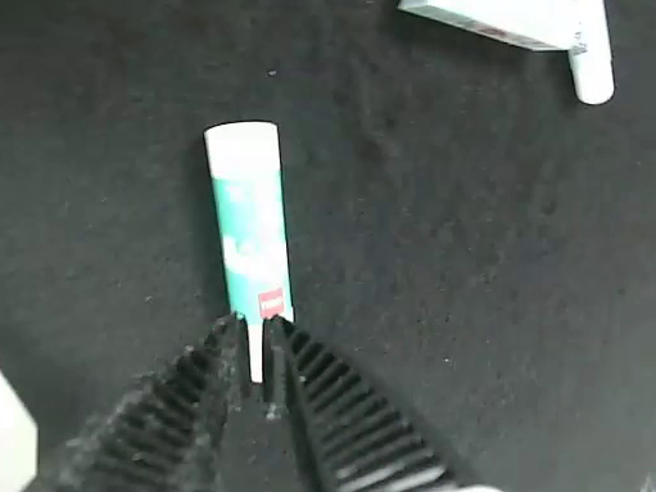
The spot at pixel column 117, row 149 appears at a camera distance of 16.7 centimetres.
The teal-and-white tube seen at column 247, row 233 lies at roughly 17.0 centimetres from the camera.
The box seen at column 485, row 0 lies at roughly 18.8 centimetres from the camera.
Seen from the camera, the spot at pixel column 170, row 39 lies at a depth of 16.5 centimetres.
The Euclidean distance from the box seen at column 485, row 0 to the teal-and-white tube seen at column 247, row 233 measures 10.6 centimetres.
